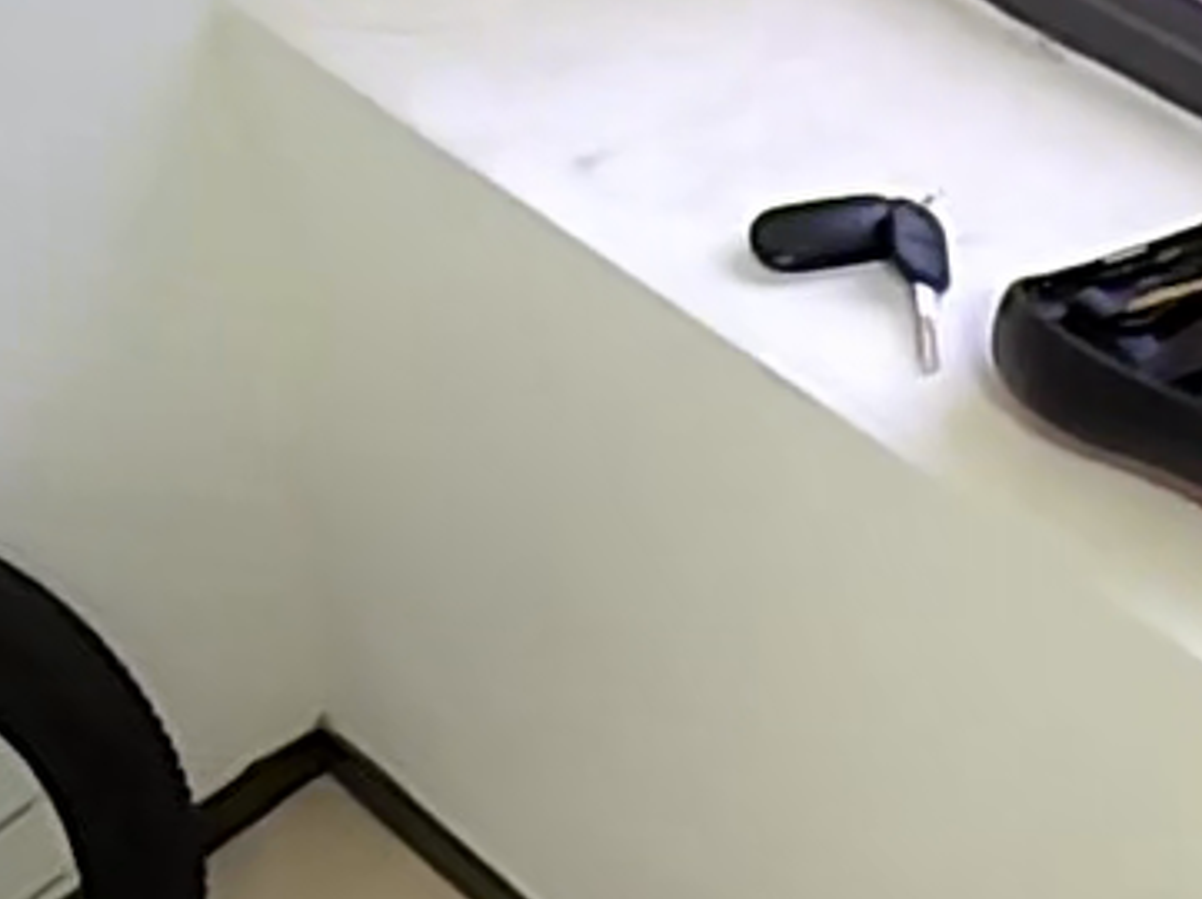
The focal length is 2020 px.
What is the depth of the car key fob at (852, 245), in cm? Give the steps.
Endpoints: (749, 226), (940, 353)
Actual span: about 9.0 cm
Apparent span = sqrt((940 - 749)^2 + (353 - 226)^2) = 229 px
Distance = focal length * actual span / apparent span = 2020 * 9.0 / 229 = 79.4 cm
